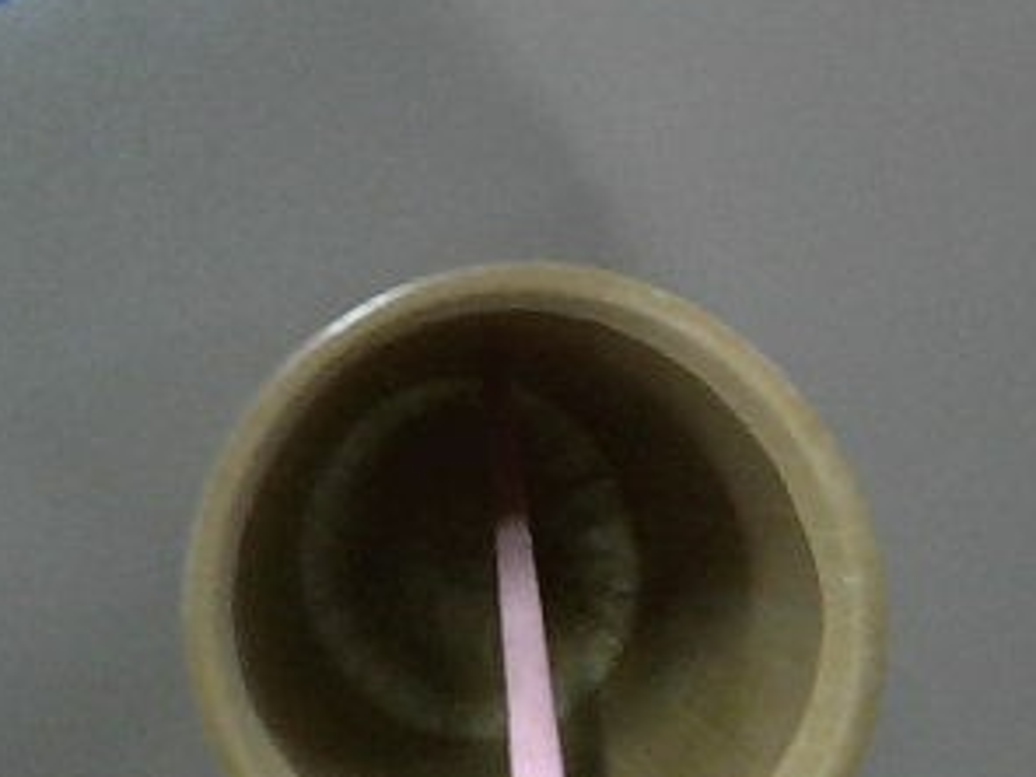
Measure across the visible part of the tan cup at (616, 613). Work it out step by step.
Physical size ~ 8.6 cm
Edges: (191, 639), (883, 598)
Size in the image = sqrt((883 - 191)**2 + (639 - 598)**2) = 693 px
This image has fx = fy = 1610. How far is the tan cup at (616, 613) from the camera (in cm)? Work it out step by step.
Distance from the camera = focal length * physical size / size in the image = 1610 * 8.6 / 693 = 20.0 cm
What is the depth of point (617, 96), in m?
0.323
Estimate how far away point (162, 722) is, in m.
0.308
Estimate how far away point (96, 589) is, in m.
0.309
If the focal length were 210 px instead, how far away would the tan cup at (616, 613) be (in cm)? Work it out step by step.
Distance from the camera = focal length * physical size / size in the image = 210 * 8.6 / 693 = 2.6 cm
